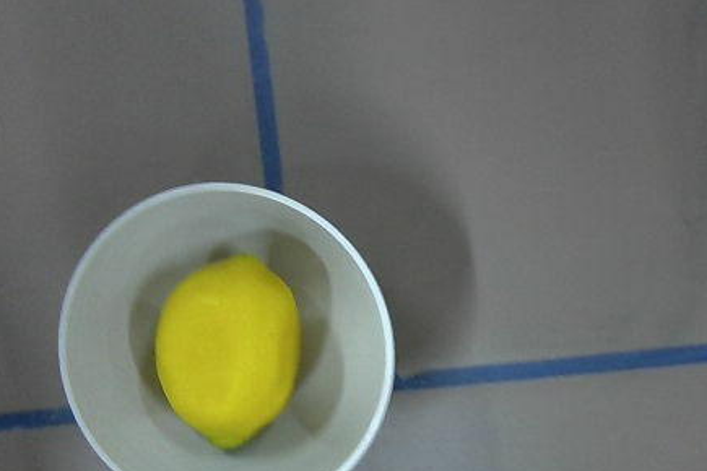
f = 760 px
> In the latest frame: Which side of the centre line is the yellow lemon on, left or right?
left
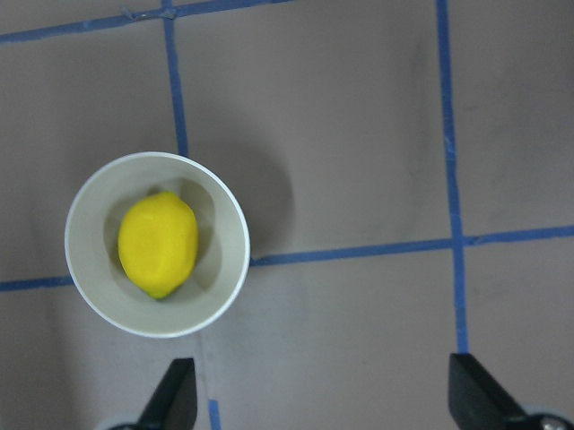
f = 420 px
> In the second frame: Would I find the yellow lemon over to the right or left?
left
